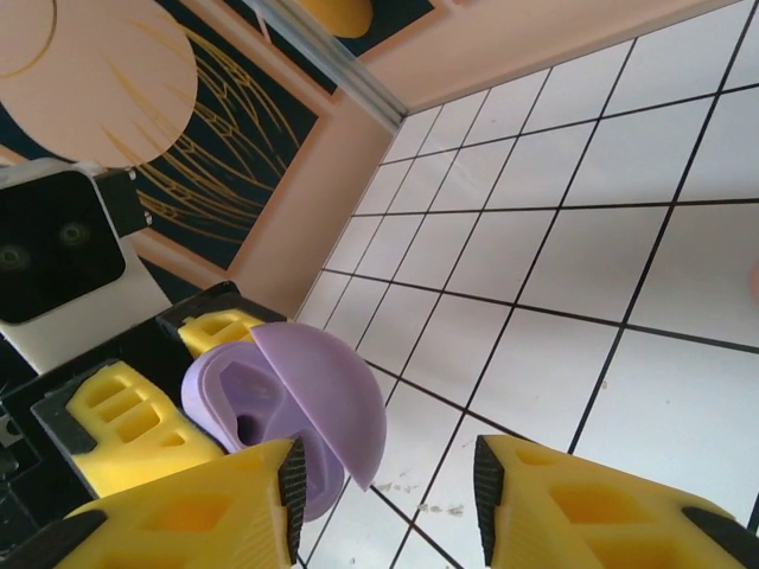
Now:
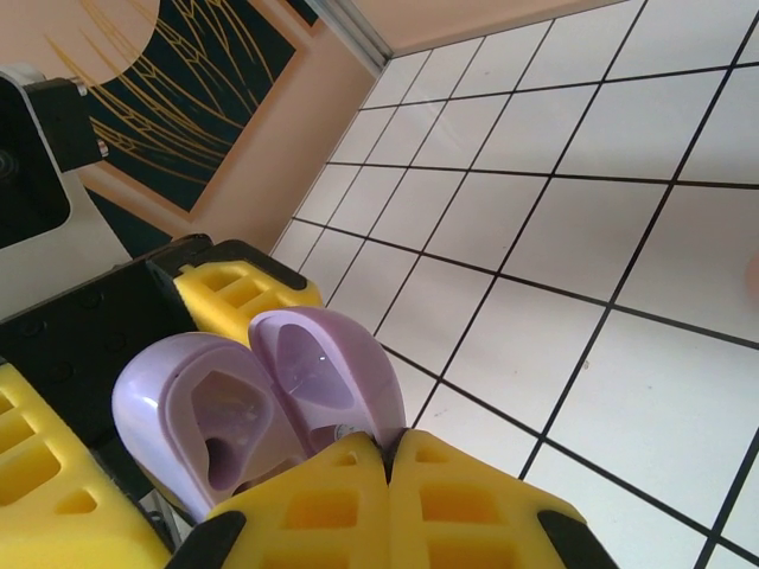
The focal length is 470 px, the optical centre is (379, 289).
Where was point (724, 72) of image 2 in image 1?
[712, 99]
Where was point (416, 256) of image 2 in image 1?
[438, 295]
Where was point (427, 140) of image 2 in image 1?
[443, 186]
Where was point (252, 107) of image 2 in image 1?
[280, 170]
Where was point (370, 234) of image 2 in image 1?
[394, 278]
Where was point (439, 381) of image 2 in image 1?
[465, 412]
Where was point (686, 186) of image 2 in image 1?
[686, 206]
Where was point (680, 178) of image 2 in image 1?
[679, 199]
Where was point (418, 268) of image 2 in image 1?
[439, 306]
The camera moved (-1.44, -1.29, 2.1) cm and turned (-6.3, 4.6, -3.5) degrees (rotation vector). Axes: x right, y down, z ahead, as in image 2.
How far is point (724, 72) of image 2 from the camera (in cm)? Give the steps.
In image 1: (712, 99)
Lens distortion: small
Corrected for the turn = (712, 99) rotated by (6.3, -4.6, 3.5) degrees = (685, 68)
Shift in x = 685 − 724 = -39 px
Pixels from centre = 685 − 379 = 306 px
Depth = (focal length × move right − pixels from centre × move ahead) ÷ shift = (470 × (-1.44) − 306 × 2.1) ÷ (-39) = (-676.8 − 642.6) ÷ (-39) = -1319.4 ÷ (-39) = 33.8 cm
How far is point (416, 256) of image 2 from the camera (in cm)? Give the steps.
In image 1: (438, 295)
Lens distortion: small
Corrected for the turn = (438, 295) rotated by (6.3, -4.6, 3.5) degrees = (401, 246)
Shift in x = 401 − 416 = -15 px
Pixels from centre = 401 − 379 = 22 px
Depth = (focal length × move right − pixels from centre × move ahead) ÷ shift = (470 × (-1.44) − 22 × 2.1) ÷ (-15) = (-676.8 − 46.2) ÷ (-15) = -723 ÷ (-15) = 48.2 cm
